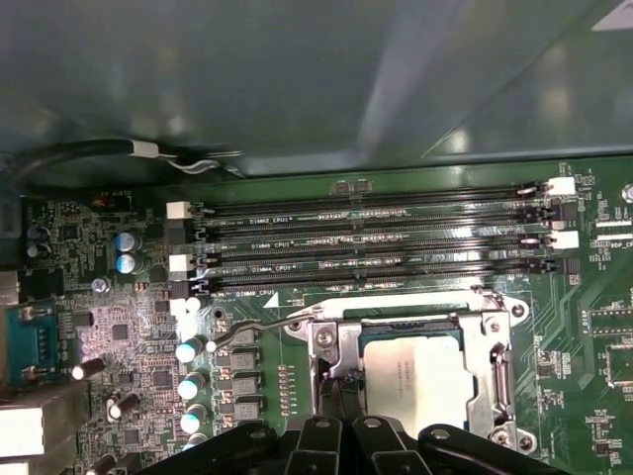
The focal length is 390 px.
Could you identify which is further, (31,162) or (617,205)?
(617,205)

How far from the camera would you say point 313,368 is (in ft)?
0.530

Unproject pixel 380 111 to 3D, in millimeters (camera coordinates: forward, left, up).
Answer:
(106, -18, 36)

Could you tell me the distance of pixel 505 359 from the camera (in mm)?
160

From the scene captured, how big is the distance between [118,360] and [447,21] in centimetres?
17.4

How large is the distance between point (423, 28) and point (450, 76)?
0.88 inches

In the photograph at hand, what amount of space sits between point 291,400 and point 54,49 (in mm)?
146

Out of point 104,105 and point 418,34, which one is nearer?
point 418,34

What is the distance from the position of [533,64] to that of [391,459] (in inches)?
3.63

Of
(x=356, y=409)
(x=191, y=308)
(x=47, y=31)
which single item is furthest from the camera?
(x=191, y=308)

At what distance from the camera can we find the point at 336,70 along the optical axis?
8.2cm

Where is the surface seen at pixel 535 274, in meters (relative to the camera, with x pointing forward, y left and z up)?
(0.167, -0.094, -0.014)

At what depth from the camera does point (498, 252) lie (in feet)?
0.539

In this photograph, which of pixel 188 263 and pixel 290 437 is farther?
pixel 188 263

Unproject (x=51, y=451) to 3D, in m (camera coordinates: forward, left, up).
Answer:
(0.152, 0.103, -0.082)

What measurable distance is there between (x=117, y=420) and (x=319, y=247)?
4.54 inches

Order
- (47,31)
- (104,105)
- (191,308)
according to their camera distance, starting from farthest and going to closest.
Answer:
(191,308), (104,105), (47,31)

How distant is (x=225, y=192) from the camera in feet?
0.551

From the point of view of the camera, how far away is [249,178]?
16.9 centimetres

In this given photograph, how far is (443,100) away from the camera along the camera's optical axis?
0.099 m

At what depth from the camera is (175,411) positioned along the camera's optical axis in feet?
0.551

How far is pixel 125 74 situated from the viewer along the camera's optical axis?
0.080 metres

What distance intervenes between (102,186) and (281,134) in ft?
0.281
